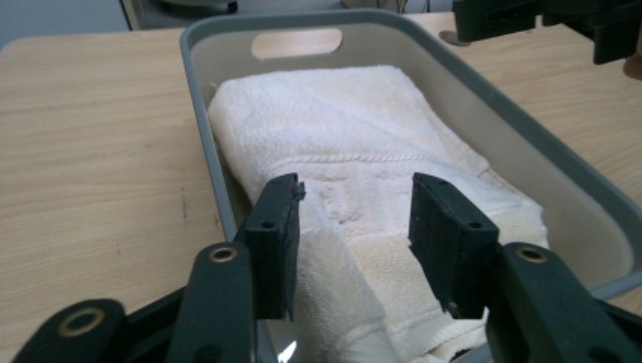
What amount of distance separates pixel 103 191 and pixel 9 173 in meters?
0.073

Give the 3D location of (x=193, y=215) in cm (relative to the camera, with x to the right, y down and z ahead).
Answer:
(-9.2, 2.4, 23.6)

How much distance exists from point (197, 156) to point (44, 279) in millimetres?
128

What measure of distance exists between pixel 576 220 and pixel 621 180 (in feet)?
0.628

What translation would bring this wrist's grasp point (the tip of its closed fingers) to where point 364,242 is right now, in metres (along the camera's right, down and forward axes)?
(0.010, 0.021, 0.039)

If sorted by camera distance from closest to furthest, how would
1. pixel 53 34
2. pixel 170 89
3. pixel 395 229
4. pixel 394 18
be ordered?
pixel 395 229 < pixel 394 18 < pixel 170 89 < pixel 53 34

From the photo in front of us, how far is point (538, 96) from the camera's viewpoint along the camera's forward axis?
0.399 m

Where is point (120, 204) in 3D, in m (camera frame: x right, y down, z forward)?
(-0.144, 0.017, 0.235)

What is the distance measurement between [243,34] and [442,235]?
241 mm

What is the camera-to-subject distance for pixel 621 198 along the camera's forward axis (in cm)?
16.7

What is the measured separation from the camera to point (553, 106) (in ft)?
1.267

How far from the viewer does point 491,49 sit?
470 mm

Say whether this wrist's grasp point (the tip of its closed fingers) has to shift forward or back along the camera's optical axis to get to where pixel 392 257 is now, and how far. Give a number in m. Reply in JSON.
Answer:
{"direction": "forward", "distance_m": 0.036}

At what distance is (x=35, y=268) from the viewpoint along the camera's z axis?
200 millimetres

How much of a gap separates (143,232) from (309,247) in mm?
166

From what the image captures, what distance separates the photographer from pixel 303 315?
0.109m

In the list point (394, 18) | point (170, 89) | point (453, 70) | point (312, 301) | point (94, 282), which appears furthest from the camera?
point (170, 89)

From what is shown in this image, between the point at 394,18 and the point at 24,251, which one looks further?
the point at 394,18

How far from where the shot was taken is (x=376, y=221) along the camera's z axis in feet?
0.527

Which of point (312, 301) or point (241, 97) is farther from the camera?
point (241, 97)

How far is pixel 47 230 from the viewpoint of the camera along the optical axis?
217mm

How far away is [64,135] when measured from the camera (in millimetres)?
273

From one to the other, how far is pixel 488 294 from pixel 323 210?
0.073m

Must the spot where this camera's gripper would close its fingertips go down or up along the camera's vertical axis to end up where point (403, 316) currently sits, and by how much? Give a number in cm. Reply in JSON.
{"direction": "down", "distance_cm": 5.1}

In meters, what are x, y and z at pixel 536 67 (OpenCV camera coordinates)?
(0.296, -0.158, 0.448)

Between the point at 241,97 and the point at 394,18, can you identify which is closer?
the point at 241,97

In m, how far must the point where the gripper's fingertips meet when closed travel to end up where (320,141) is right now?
0.070
